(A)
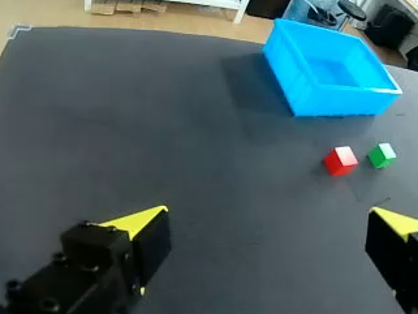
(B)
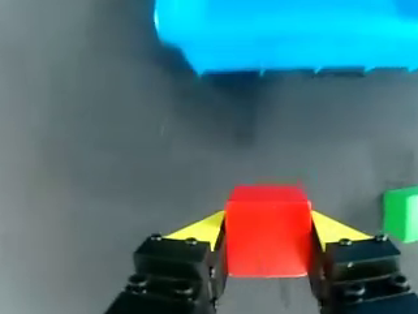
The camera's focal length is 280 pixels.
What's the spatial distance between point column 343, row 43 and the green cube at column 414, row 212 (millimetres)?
102 millimetres.
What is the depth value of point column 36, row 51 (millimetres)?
184 millimetres.
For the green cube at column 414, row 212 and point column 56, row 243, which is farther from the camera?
Point column 56, row 243.
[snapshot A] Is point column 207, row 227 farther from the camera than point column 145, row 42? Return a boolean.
False
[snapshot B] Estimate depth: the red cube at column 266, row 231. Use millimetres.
96 millimetres.
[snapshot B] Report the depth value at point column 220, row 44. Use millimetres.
106 millimetres.
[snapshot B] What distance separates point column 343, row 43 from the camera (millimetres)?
101 millimetres.
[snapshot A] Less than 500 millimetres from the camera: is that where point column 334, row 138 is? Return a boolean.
True
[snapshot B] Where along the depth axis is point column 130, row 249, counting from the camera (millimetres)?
170 millimetres.
